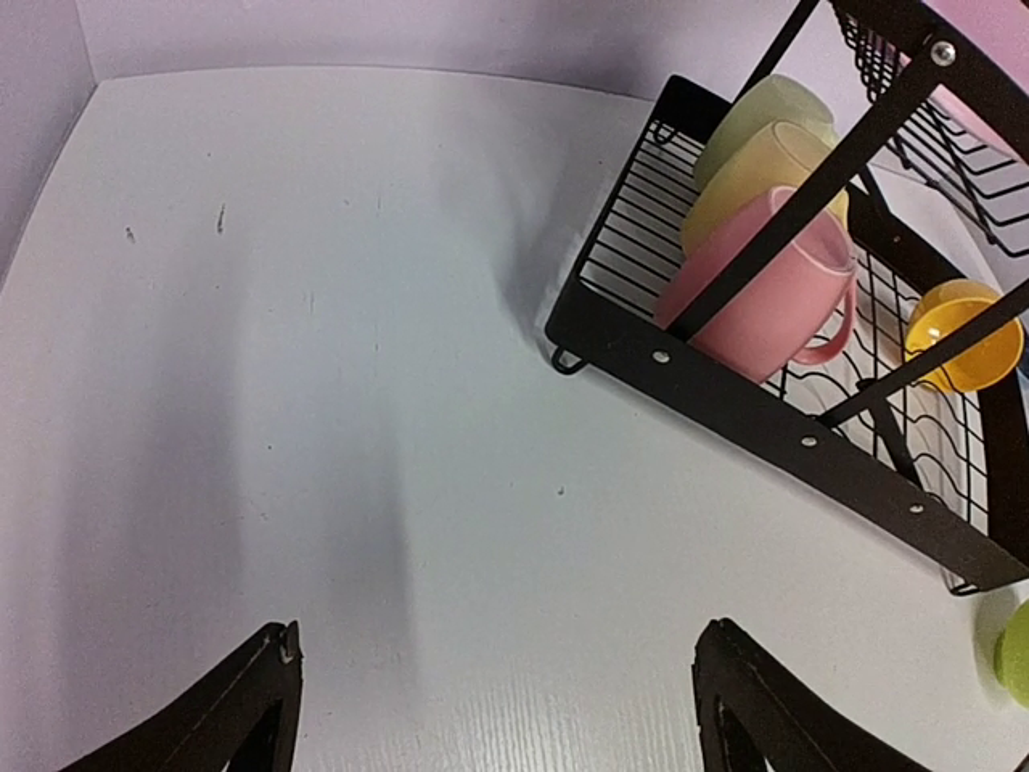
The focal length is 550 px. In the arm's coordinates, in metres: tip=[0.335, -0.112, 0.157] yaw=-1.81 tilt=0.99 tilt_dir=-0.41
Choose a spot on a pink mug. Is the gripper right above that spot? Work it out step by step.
Pink mug: at (766, 328)
Where the gripper would land: (411, 659)
Error right in the image: about 0.149 m
Error up in the image: about 0.141 m
Image right, in the arm's axes = (cos(yaw), sin(yaw)) = (cos(-1.81), sin(-1.81)) = (-0.237, -0.972)
Image up, in the arm's axes = (-sin(yaw), cos(yaw)) = (0.972, -0.237)
Move = error right * image right + error up * image up = 0.149 * (-0.237, -0.972) + 0.141 * (0.972, -0.237) = (0.102, -0.178) m
Goal = tip + move = (0.335, -0.112) + (0.102, -0.178) = (0.437, -0.290) m
Length of the move = sqrt(0.102^2 + (-0.178)^2) = 0.205 m
Lined up (within 0.02 m)? 0.205 >= 0.02, so no
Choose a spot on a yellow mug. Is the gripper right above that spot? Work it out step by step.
Yellow mug: at (783, 151)
Where the gripper would land: (411, 659)
Error right in the image: about 0.169 m
Error up in the image: about 0.241 m
Image right, in the arm's axes = (cos(yaw), sin(yaw)) = (cos(-1.81), sin(-1.81)) = (-0.237, -0.972)
Image up, in the arm's axes = (-sin(yaw), cos(yaw)) = (0.972, -0.237)
Move = error right * image right + error up * image up = 0.169 * (-0.237, -0.972) + 0.241 * (0.972, -0.237) = (0.194, -0.221) m
Goal = tip + move = (0.335, -0.112) + (0.194, -0.221) = (0.529, -0.333) m
Length of the move = sqrt(0.194^2 + (-0.221)^2) = 0.294 m
Lined up (within 0.02 m)? 0.294 >= 0.02, so no
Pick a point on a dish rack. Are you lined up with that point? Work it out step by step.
Dish rack: at (926, 462)
Where the gripper would land: (411, 659)
Error right in the image: about 0.378 m
Error up in the image: about 0.110 m
Image right, in the arm's axes = (cos(yaw), sin(yaw)) = (cos(-1.81), sin(-1.81)) = (-0.237, -0.972)
Image up, in the arm's axes = (-sin(yaw), cos(yaw)) = (0.972, -0.237)
Move = error right * image right + error up * image up = 0.378 * (-0.237, -0.972) + 0.110 * (0.972, -0.237) = (0.017, -0.393) m
Goal = tip + move = (0.335, -0.112) + (0.017, -0.393) = (0.352, -0.505) m
Length of the move = sqrt(0.017^2 + (-0.393)^2) = 0.393 m
Lined up (within 0.02 m)? 0.393 >= 0.02, so no
